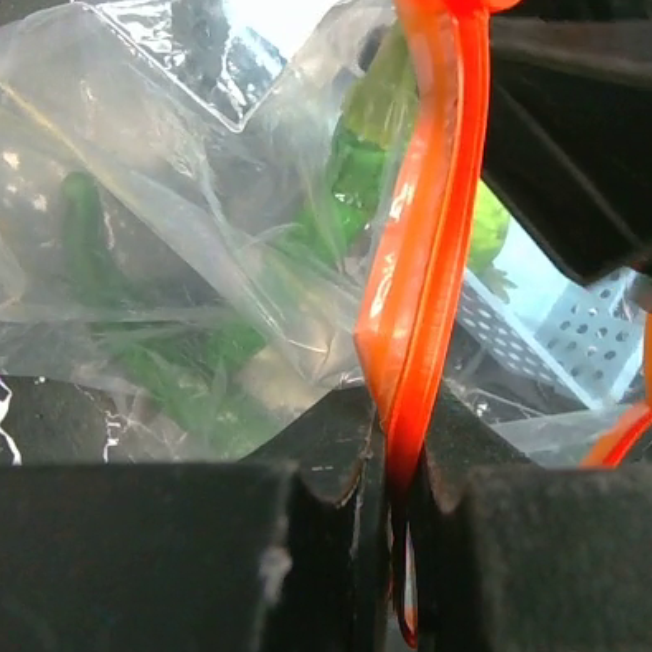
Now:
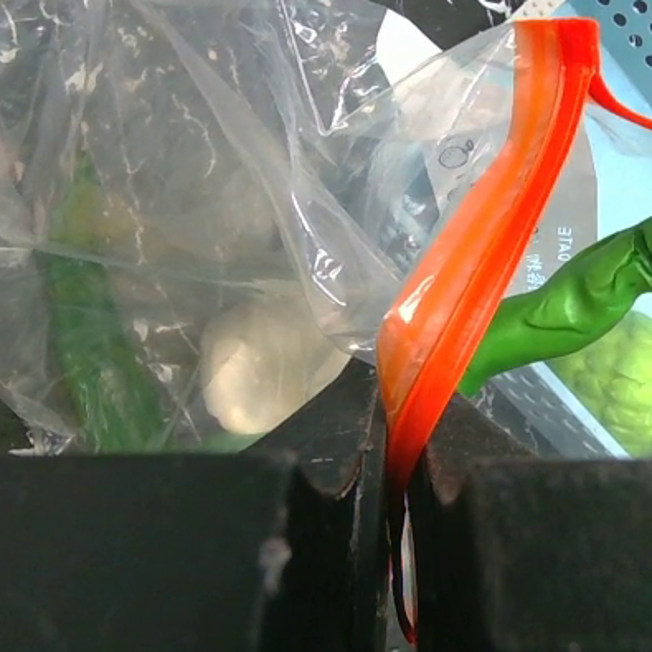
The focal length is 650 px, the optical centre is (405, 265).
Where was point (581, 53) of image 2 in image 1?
moved
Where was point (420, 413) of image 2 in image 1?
on the gripper
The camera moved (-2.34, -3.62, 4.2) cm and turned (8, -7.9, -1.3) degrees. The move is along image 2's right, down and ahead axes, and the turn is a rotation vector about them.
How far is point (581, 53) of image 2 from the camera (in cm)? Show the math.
Match in image 1: it moved, so can't triangulate
Depth ≈ 9.9 cm
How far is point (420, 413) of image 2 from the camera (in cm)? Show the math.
Match in image 1: it moves with the camera, so can't triangulate
Depth ≈ 8.9 cm
